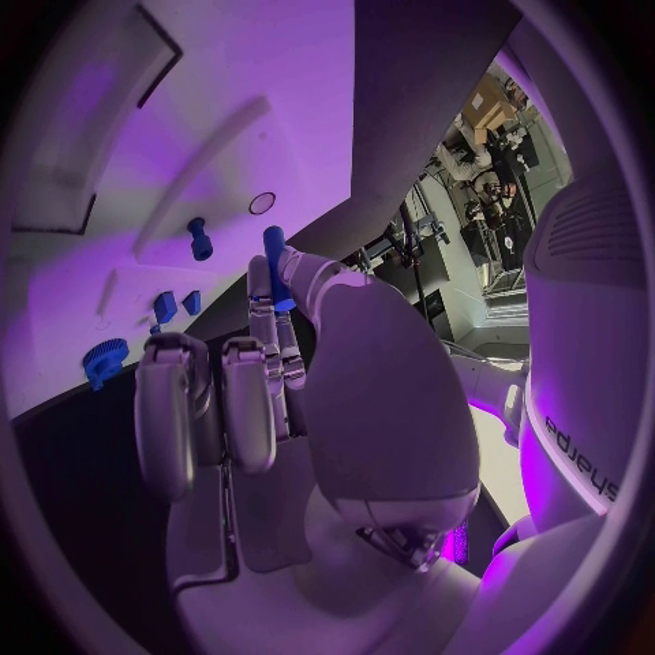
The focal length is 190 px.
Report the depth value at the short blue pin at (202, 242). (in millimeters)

Approximately 94 mm.

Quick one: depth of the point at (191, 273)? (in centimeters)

14.0 cm, roughly.

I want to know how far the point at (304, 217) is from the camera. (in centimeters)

Close to 19.5 cm.

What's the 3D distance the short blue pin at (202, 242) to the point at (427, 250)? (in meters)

1.575 m

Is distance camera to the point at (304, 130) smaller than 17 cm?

Yes

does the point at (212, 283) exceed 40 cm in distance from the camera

No

